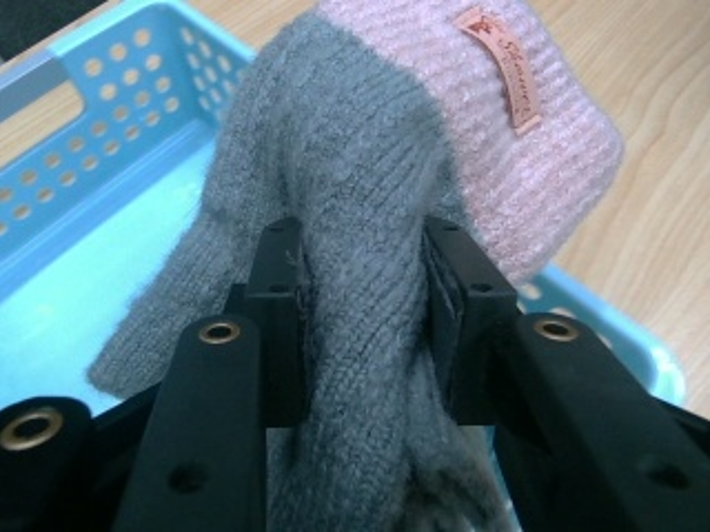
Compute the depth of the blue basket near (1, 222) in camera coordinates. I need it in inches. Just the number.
9.7
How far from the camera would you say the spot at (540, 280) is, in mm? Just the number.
181
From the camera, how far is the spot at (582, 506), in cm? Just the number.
5.5
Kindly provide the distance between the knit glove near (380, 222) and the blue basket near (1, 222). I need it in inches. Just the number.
9.7
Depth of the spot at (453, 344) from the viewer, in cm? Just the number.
8.3
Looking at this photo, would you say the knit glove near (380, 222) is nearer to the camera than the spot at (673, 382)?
yep
